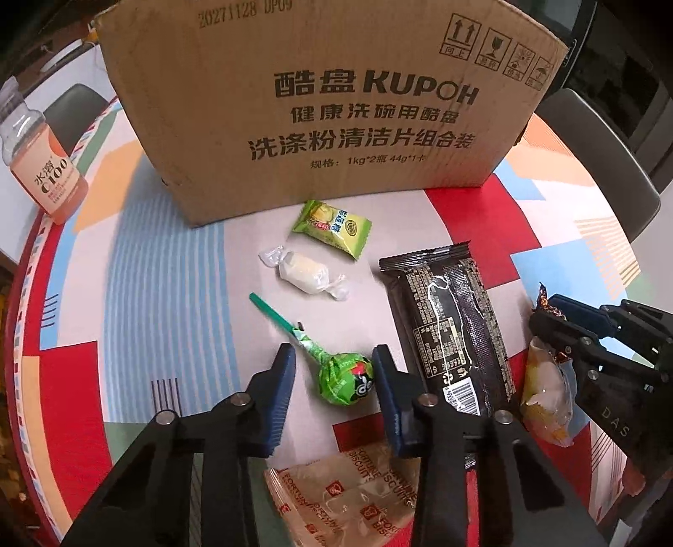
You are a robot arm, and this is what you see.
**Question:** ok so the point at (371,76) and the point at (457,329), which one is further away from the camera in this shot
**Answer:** The point at (457,329).

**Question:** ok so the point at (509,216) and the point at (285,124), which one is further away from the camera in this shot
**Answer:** The point at (509,216).

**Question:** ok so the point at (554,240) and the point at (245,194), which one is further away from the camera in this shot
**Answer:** The point at (554,240).

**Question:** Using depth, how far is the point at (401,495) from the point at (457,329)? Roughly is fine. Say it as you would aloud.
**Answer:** Eight centimetres.

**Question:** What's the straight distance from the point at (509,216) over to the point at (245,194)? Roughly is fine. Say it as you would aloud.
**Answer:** Twenty centimetres.

